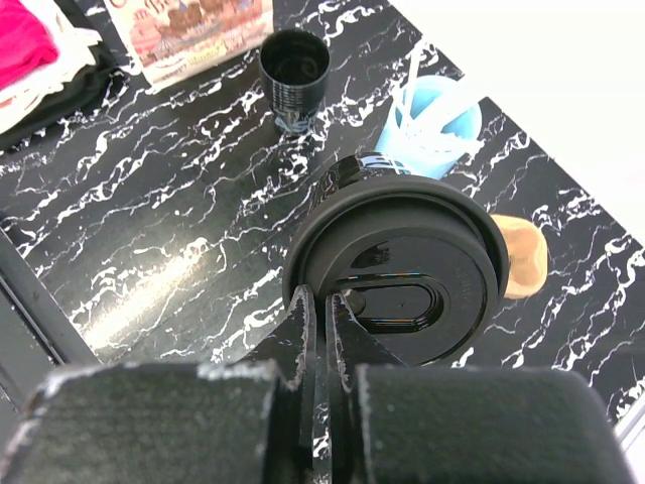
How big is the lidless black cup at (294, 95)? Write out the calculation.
Actual size ≈ 13.6 cm
Opposite edges: (294, 29), (294, 133)
Size in pixels = 133 - 29 = 104 px
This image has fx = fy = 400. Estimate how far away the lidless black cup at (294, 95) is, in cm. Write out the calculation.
Depth = focal length × actual size / size in pixels = 400 × 13.6 / 104 = 52.3 cm
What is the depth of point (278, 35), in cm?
48.8
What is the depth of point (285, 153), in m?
0.60
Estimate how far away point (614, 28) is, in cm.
44.8
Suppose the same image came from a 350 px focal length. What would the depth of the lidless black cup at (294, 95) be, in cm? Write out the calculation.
Depth = focal length × actual size / size in pixels = 350 × 13.6 / 104 = 45.8 cm
